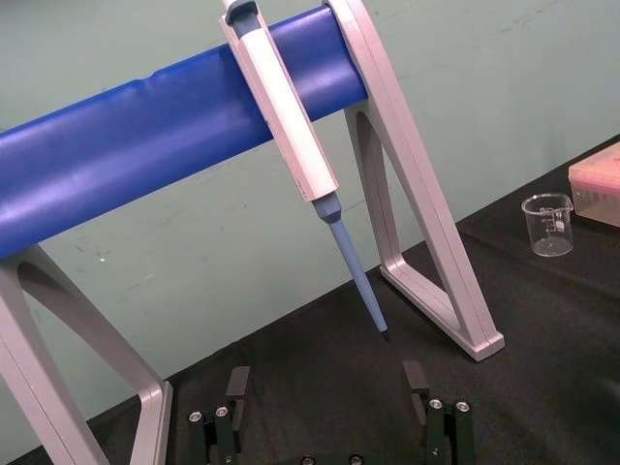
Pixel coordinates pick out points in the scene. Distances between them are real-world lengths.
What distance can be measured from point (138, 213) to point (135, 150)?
1.345ft

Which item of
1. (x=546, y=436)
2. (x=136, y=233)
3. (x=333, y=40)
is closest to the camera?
(x=546, y=436)

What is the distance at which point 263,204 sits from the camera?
26.30 inches

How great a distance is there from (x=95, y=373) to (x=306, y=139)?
66.5 cm

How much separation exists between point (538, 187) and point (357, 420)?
13.03 inches

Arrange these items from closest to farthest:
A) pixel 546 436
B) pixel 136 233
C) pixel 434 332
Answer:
pixel 546 436
pixel 434 332
pixel 136 233

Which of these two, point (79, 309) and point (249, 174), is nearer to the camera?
point (79, 309)

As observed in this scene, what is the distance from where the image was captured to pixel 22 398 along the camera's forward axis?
0.240 m

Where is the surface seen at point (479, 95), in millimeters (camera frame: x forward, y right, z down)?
(735, 319, -264)

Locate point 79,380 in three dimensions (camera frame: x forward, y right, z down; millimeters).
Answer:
(675, -414, 262)

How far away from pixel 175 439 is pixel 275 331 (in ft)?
0.433

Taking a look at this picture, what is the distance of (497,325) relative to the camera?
28.9 centimetres

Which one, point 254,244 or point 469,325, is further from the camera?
point 254,244

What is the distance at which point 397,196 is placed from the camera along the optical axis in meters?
0.771

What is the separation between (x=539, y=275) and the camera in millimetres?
317

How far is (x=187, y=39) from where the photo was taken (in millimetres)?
573

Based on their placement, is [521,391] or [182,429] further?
[182,429]

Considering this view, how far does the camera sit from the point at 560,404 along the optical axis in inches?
8.70

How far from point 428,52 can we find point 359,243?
365mm

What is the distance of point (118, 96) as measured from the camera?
0.239 m

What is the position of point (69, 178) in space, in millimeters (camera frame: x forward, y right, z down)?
(239, -153, -34)

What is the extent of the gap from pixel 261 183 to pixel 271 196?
2.9 cm

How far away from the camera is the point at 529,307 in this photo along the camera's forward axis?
294 mm
